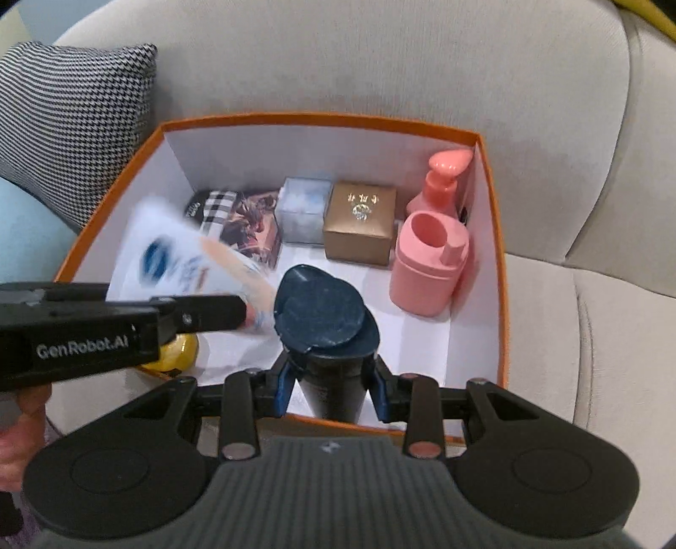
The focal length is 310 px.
Which one's nearer, the sofa at x=380, y=58 or the orange box at x=492, y=236?
Answer:
The orange box.
Which one's nearer, the spot at pixel x=326, y=175 or the pink dispenser at x=428, y=265?
Answer:
The pink dispenser at x=428, y=265.
Which one's nearer, the spot at pixel x=237, y=357 or the spot at pixel x=576, y=474?
Answer:
The spot at pixel x=576, y=474.
Which one's nearer, the spot at pixel x=536, y=115 or the spot at pixel x=571, y=207?
Answer:
The spot at pixel x=536, y=115.
i need the depth for the spot at pixel x=500, y=81
Round it.
Answer:
8 in.
